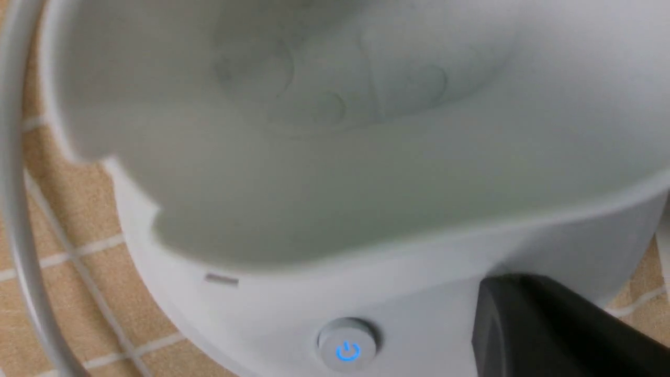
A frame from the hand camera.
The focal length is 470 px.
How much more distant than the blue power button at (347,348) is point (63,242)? About 20 millimeters.
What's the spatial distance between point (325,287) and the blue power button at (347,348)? About 19 millimeters.
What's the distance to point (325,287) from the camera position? About 125 millimeters.
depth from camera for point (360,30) About 106 millimeters.
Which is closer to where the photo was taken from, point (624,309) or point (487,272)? Point (487,272).
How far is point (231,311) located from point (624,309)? About 134 millimeters.
